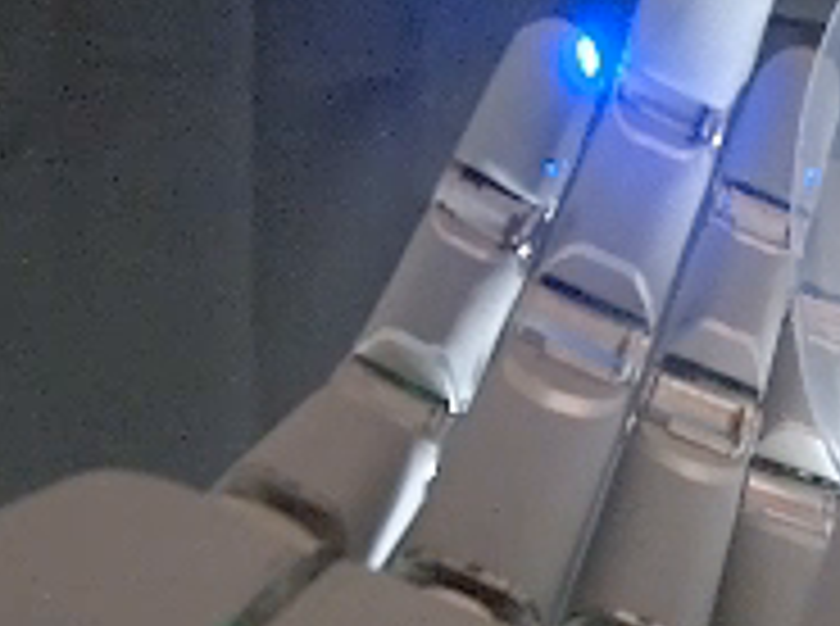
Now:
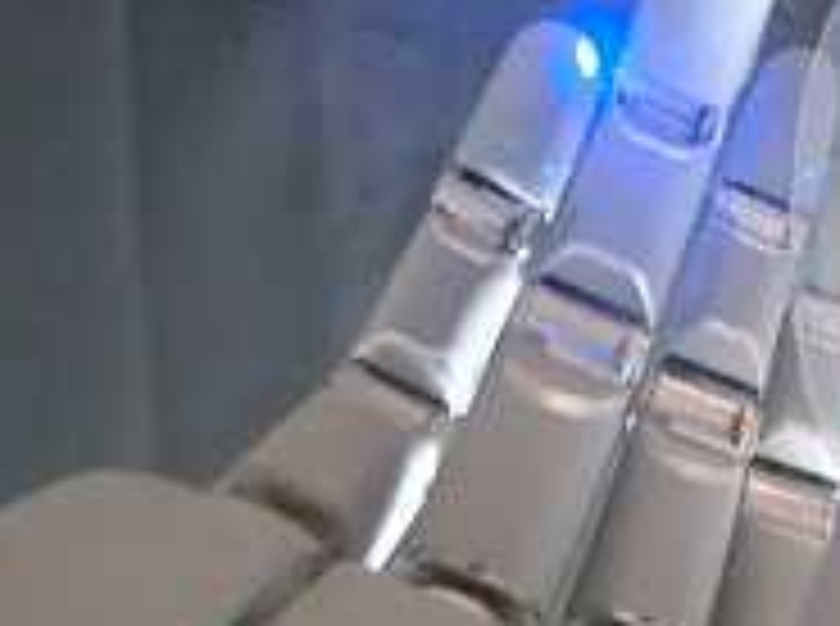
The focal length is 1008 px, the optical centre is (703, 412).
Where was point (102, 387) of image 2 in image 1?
[212, 469]
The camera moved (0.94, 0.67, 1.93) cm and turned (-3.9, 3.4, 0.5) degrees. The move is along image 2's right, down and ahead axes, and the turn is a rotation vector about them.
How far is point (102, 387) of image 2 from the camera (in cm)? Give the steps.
Match in image 1: (212, 469)
Lens distortion: small
Without the rotation = (212, 469) rotated by (3.9, -3.4, -0.5) degrees = (137, 406)
Shift in x = 137 - 102 = 35 px
Pixels from centre = 137 - 703 = -566 px
Depth = (focal length · move right - pixels from centre · move ahead) / shift = (1008 · 0.94 - (-566) · 1.93) / 35 = (947.52 - (-1092.38)) / 35 = 2039.9 / 35 = 58.3 cm
